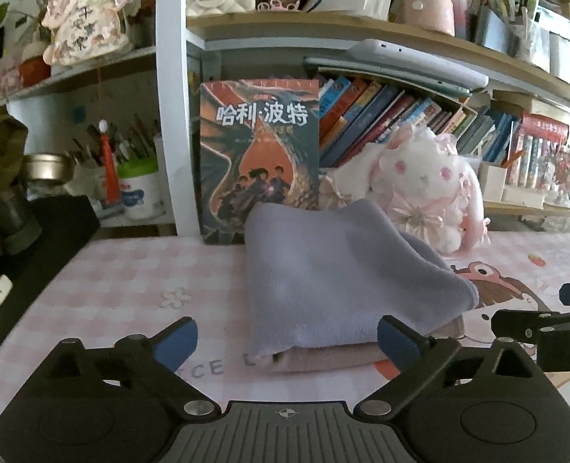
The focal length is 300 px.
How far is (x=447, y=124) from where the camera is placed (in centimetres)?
48.6

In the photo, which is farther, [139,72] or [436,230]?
[139,72]

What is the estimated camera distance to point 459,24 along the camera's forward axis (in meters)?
0.35

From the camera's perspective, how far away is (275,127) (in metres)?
0.38

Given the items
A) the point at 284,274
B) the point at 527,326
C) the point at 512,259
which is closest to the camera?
the point at 527,326

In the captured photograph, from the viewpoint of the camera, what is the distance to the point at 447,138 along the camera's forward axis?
37.1cm

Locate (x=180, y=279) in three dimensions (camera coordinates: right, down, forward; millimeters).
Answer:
(-129, 59, 355)

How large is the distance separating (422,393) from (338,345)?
0.557 ft

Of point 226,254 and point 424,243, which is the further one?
point 226,254

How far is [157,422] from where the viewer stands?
5.0 centimetres

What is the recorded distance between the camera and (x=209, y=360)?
242 millimetres

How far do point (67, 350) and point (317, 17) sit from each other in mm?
451

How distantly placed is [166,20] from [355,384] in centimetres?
48.5

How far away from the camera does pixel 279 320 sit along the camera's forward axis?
0.22 meters

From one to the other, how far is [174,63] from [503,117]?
0.63 m

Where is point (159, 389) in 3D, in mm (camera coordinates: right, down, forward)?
(-32, 39, 63)

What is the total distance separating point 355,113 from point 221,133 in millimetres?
233

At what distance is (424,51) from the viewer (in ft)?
1.43

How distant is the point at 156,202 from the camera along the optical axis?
0.51 m

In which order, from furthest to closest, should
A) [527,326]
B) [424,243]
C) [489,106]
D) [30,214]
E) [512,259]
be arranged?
[489,106]
[512,259]
[30,214]
[424,243]
[527,326]

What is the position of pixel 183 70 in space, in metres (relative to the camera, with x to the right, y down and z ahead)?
(-0.140, -0.225, 0.358)

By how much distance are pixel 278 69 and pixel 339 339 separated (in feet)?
1.95
